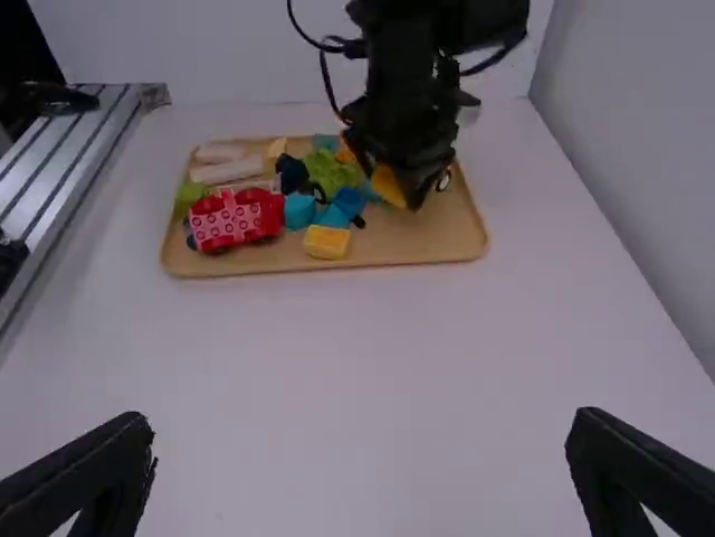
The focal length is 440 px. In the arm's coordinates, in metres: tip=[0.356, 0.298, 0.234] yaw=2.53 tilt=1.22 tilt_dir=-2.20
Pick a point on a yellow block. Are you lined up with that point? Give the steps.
Yellow block: pixel (324, 243)
Spot straight below the gripper: below the image
Offset right in the image ≈ -0.034 m
Offset up in the image ≈ 0.323 m
Image right, in the arm's axes = (cos(yaw), sin(yaw)) = (cos(2.53), sin(2.53)) = (-0.819, 0.574)
Image up, in the arm's axes = (-sin(yaw), cos(yaw)) = (-0.574, -0.819)
Move = offset right · image right + offset up · image up = -0.034 · (-0.819, 0.574) + 0.323 · (-0.574, -0.819) = (-0.158, -0.284) m
Goal = tip + move = (0.356, 0.298) + (-0.158, -0.284) = (0.198, 0.014) m
Length of the move = √((-0.158)² + (-0.284)²) = 0.325 m
Lined up (within 0.02 m)? 0.325 ≥ 0.02, so no
